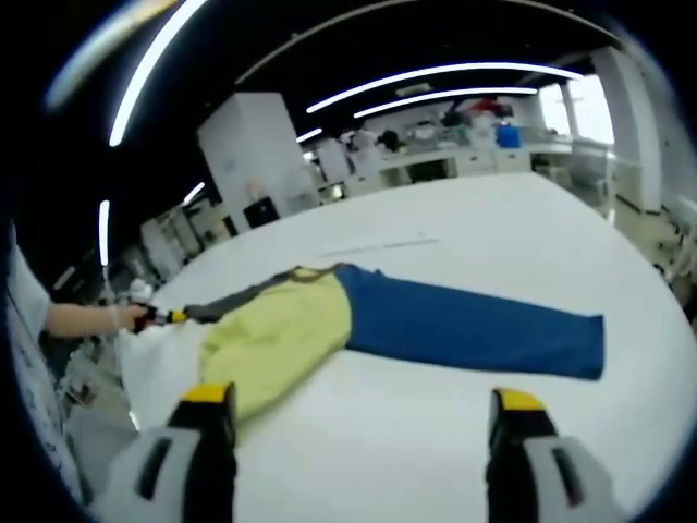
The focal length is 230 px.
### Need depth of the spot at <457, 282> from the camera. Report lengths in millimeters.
308mm

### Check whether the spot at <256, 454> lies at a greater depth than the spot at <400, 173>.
no

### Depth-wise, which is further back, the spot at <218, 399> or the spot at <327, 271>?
the spot at <327, 271>

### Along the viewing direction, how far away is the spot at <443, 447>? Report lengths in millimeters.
139mm

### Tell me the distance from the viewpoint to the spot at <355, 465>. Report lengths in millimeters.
147mm

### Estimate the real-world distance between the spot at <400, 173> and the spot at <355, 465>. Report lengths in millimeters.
3045mm

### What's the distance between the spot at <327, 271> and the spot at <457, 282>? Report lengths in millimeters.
250mm

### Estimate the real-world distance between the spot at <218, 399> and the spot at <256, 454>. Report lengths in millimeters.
164mm

